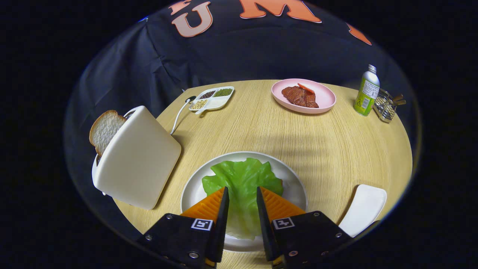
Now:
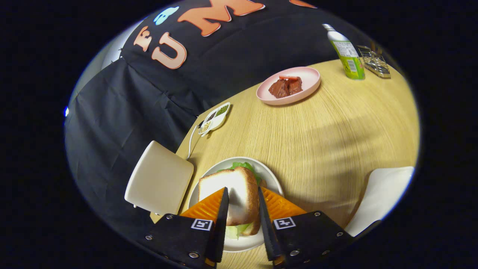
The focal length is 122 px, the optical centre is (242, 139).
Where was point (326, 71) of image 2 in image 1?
[338, 96]
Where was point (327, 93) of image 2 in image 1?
[335, 116]
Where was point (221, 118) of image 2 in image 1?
[223, 101]
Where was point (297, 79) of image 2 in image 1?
[313, 93]
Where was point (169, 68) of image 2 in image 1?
[180, 35]
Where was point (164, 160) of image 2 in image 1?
[152, 133]
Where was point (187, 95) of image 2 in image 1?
[182, 65]
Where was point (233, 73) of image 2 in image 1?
[245, 59]
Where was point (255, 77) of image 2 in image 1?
[264, 72]
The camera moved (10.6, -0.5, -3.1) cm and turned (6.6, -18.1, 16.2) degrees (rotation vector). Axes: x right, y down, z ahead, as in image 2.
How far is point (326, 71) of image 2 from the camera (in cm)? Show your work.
In image 1: (338, 96)
Lens distortion: too large to triangulate
Depth by eye ~ 25.7 cm
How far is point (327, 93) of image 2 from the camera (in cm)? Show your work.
In image 1: (335, 116)
Lens distortion: too large to triangulate
Depth by eye ~ 21.5 cm
